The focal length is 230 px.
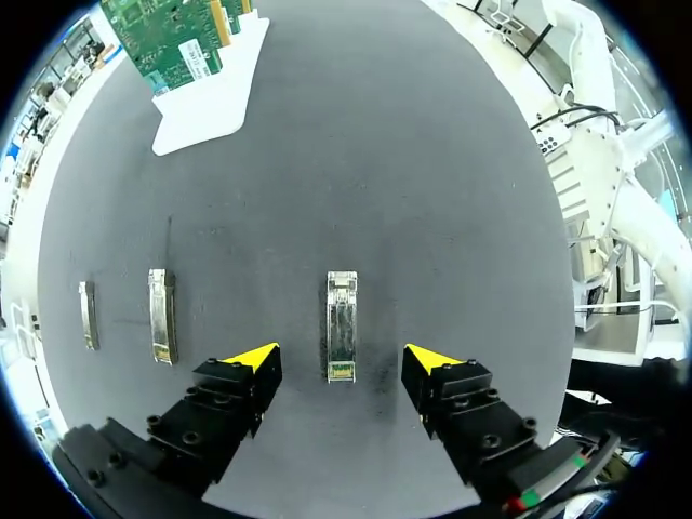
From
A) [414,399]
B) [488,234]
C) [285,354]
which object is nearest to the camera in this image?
[414,399]

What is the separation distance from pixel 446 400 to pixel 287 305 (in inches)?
3.49

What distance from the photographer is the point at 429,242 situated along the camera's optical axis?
0.129 meters

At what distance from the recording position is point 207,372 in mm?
66

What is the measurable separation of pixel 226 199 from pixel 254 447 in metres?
0.158

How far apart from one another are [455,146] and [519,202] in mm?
71

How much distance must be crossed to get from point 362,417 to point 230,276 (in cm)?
11.1

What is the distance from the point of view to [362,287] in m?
0.122

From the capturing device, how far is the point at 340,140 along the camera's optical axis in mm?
133

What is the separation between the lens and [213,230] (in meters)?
0.117

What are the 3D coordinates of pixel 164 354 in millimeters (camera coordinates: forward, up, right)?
(96, -55, -111)

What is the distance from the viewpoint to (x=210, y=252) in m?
0.115

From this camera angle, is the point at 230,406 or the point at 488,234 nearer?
the point at 230,406

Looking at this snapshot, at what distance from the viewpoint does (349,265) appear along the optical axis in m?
0.123

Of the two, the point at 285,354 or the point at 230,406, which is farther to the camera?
the point at 285,354

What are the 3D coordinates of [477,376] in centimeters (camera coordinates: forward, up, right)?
(6.8, -4.3, 4.9)

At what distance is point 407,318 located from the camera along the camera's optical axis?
0.122 metres

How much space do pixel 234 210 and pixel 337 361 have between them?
10.3 centimetres

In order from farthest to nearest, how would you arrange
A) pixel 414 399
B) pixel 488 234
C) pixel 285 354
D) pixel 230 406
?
pixel 488 234 > pixel 285 354 > pixel 414 399 > pixel 230 406

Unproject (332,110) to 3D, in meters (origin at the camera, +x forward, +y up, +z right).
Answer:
(0.137, 0.109, -0.011)

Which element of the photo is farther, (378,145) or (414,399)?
(378,145)

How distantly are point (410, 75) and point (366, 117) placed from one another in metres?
0.086

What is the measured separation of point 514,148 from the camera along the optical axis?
6.04 inches
